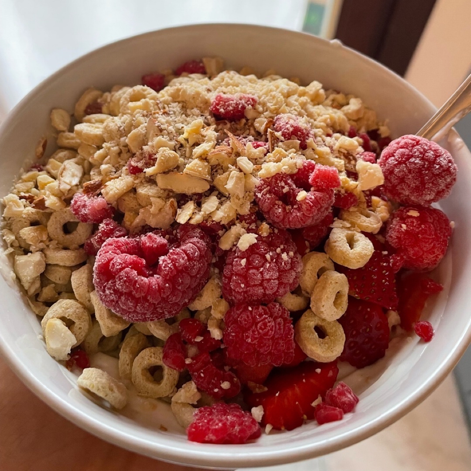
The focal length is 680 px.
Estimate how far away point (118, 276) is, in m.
0.14
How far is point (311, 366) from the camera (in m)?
0.16
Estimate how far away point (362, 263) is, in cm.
15.7
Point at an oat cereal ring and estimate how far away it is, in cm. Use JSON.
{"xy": [315, 341], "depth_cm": 15.4}
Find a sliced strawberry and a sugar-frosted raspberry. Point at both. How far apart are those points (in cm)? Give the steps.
Sliced strawberry: at (293, 393), depth ≈ 15.3 cm
Sugar-frosted raspberry: at (149, 280), depth ≈ 14.5 cm
Difference across the image ≈ 4.1 cm
Depth difference = 15.3 - 14.5 = 0.8 cm
Straight-line distance = √(difference across the image² + depth difference²) = √(4.1² + 0.8²) = 4.2 cm
